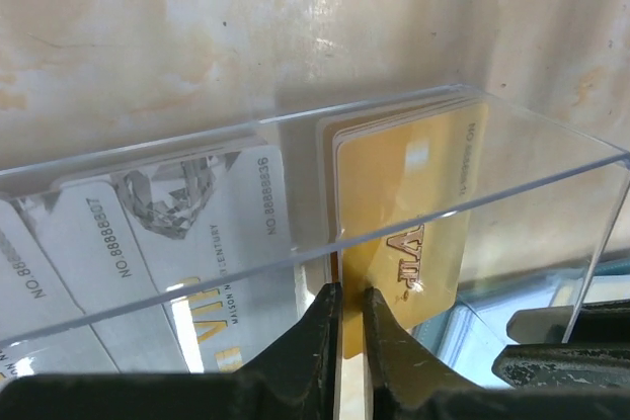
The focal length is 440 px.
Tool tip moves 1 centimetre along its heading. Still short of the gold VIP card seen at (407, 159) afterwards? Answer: yes
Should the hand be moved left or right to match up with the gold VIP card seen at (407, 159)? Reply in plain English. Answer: Hmm, right.
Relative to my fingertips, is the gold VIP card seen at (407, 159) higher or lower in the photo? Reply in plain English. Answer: The gold VIP card seen at (407, 159) is higher in the photo.
